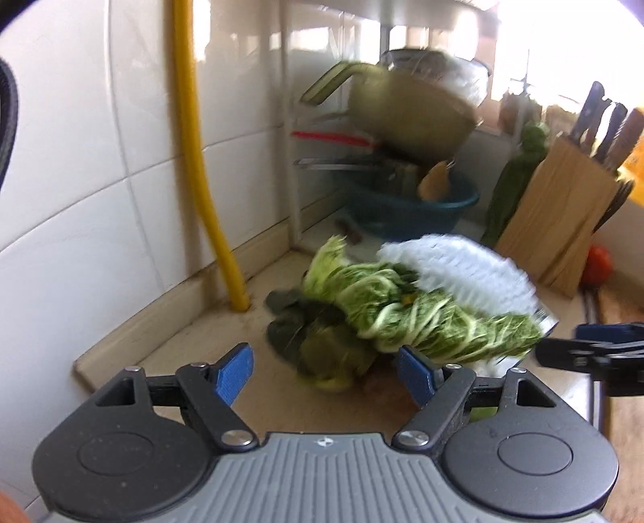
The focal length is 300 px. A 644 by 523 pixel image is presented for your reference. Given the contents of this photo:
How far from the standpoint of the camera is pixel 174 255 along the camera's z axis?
28.7 cm

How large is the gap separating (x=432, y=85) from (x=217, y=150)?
256mm

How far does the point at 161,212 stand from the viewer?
256 millimetres

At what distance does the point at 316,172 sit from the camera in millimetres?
406

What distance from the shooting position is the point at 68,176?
0.539 ft

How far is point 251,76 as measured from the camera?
26.4cm

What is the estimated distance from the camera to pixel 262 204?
0.365 m

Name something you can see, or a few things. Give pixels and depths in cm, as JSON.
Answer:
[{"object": "yellow pipe", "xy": [193, 161], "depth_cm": 24.9}, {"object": "cabbage leaves", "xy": [422, 322], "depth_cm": 18.0}]

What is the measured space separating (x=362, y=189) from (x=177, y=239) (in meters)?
0.237

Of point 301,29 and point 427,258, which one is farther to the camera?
point 301,29

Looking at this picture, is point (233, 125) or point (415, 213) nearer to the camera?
point (233, 125)

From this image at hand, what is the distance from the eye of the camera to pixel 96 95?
0.153 metres

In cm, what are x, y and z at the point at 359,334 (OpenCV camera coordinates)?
(2.7, 4.1, 21.3)

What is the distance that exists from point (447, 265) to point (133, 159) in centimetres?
26.3

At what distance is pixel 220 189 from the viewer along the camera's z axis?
302 mm

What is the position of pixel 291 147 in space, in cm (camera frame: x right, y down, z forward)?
(-3.5, -15.8, 35.1)

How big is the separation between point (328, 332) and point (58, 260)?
227 mm

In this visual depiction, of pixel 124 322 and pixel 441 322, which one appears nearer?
pixel 441 322
